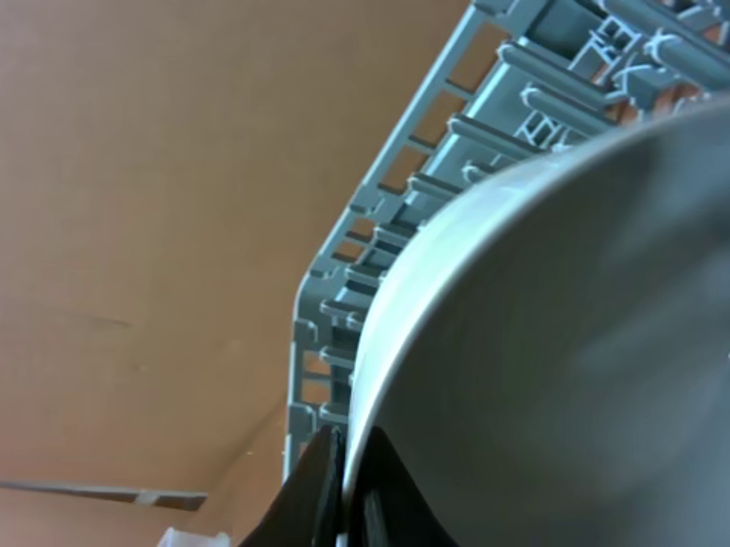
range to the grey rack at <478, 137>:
33 centimetres
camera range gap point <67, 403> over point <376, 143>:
30 centimetres
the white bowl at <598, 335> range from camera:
13 centimetres
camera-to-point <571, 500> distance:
14 centimetres
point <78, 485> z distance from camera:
105 centimetres
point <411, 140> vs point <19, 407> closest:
Point <411, 140>
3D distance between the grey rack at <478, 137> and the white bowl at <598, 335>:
23 centimetres
